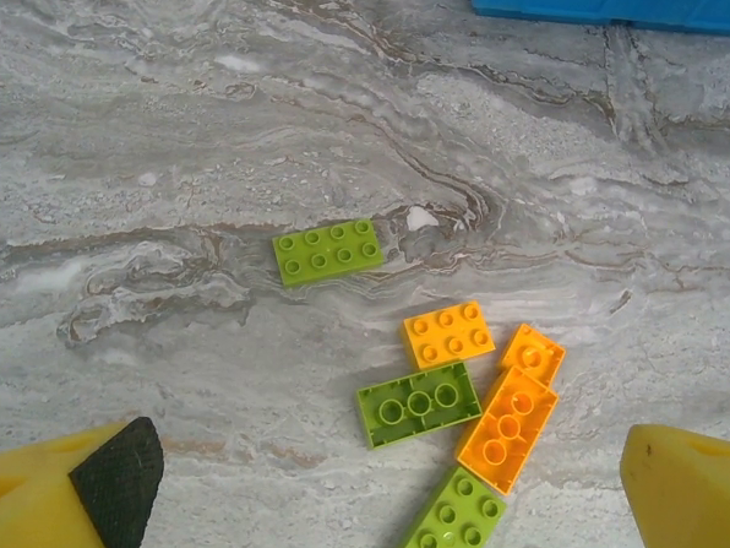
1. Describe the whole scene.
Green and orange toy bricks lie scattered on a grey, marble-patterned surface, some with studs up and some upside down. Yellow gripper fingers show at the lower left and right, the left one with a black tip. Part of a blue object is visible at the top right.
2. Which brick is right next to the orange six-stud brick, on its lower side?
The upturned green brick is right next to it.
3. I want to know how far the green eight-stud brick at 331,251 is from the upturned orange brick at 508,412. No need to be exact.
140 millimetres
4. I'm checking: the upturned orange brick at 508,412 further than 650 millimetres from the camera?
no
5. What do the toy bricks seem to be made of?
Shiny molded plastic
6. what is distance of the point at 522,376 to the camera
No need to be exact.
276 millimetres
